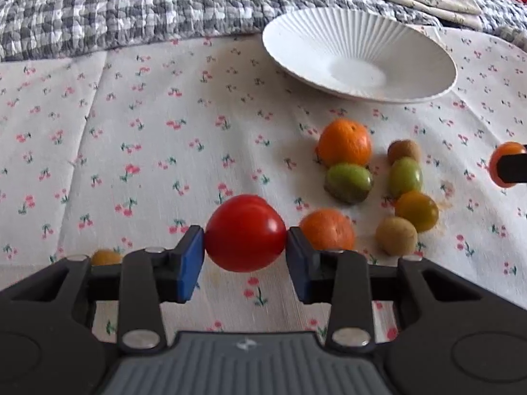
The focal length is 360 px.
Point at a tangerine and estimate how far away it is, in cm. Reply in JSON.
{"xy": [345, 140], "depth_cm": 26.2}
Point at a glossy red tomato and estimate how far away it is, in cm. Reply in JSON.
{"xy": [246, 233], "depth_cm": 14.4}
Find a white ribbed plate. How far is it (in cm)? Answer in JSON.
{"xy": [352, 53], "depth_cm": 41.7}
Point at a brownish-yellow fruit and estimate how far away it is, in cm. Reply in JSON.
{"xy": [400, 149], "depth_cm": 27.4}
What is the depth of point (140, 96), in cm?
35.2
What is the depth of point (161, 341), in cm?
6.0
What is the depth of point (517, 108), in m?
0.352
